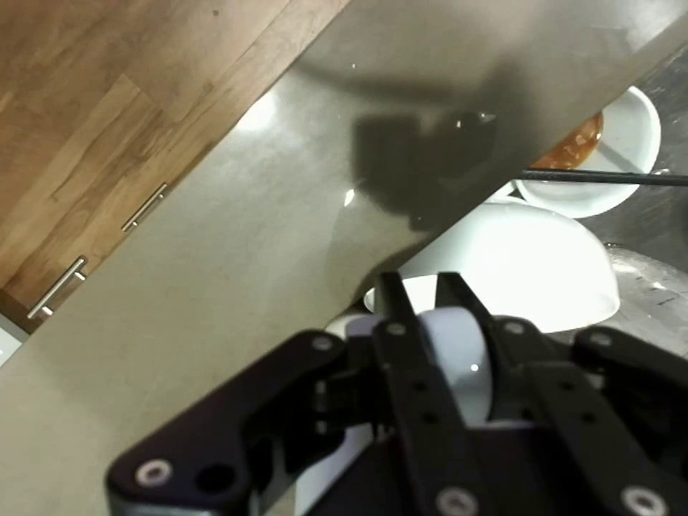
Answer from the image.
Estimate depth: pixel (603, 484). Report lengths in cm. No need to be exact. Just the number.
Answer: 7
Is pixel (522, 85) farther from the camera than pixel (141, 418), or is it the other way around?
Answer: pixel (141, 418)
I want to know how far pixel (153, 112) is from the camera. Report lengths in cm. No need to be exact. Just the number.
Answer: 112
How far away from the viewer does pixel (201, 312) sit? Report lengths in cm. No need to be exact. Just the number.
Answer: 25
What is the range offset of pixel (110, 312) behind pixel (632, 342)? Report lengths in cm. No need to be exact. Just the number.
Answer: 13
